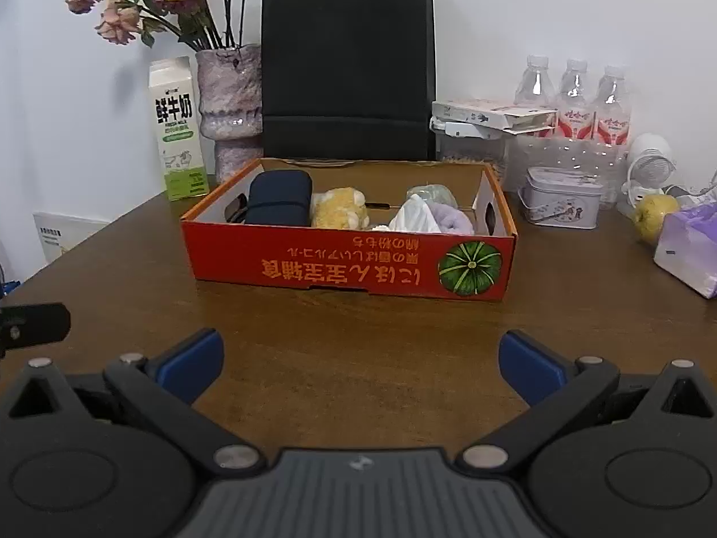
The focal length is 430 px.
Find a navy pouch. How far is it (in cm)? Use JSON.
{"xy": [279, 201], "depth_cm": 45.9}
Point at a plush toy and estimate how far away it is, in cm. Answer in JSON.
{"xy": [342, 209], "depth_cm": 46.6}
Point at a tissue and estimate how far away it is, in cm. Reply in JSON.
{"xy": [416, 215], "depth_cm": 43.5}
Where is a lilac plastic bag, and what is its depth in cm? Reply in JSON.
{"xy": [704, 249], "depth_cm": 36.2}
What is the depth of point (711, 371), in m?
0.267
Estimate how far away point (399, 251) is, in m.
0.381
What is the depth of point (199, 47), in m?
0.611
